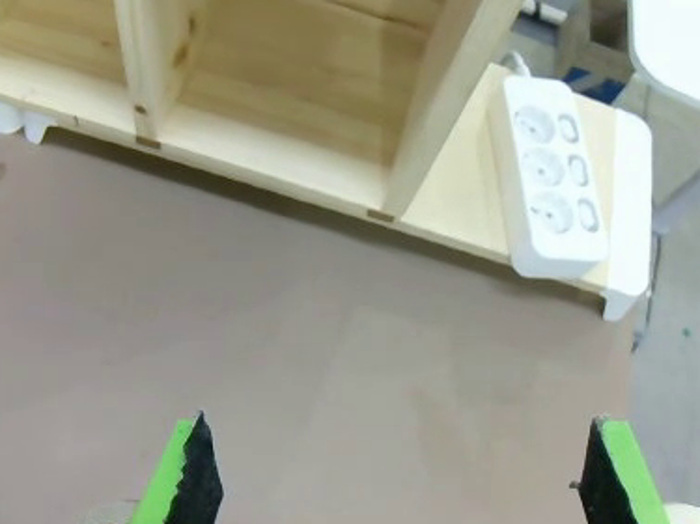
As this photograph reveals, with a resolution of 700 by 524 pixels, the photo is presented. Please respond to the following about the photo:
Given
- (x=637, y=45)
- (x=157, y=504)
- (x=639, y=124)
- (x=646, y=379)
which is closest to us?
(x=157, y=504)

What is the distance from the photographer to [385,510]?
49.5 centimetres

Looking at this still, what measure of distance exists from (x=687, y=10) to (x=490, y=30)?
68.4 cm

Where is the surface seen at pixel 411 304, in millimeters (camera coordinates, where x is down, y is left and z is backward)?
(36, -51, -563)

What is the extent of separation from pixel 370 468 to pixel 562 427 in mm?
171

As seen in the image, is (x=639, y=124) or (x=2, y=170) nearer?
(x=2, y=170)

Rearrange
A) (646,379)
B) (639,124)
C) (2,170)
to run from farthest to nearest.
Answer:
(646,379)
(639,124)
(2,170)

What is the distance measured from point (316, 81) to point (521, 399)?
0.317m

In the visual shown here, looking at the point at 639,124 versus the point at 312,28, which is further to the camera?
the point at 639,124

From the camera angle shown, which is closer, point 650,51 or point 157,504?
point 157,504

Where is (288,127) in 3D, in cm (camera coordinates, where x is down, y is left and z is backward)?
(-10.6, 4.9, -52.6)

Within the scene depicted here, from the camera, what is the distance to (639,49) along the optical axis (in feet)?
2.484

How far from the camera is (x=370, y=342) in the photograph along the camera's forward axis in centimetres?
54.5

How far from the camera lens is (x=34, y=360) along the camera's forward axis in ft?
1.599

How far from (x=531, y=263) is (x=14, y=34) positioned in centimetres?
47.8

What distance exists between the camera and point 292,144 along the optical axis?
1.707 ft

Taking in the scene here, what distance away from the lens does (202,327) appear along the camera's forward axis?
1.718 ft

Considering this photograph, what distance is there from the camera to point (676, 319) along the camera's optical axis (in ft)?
5.516

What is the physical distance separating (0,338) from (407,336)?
332 mm

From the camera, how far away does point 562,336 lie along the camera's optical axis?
0.577 m

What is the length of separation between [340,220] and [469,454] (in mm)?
224

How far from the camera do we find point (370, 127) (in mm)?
539

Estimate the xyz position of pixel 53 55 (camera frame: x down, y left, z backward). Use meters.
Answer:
(-0.173, 0.252, -0.515)
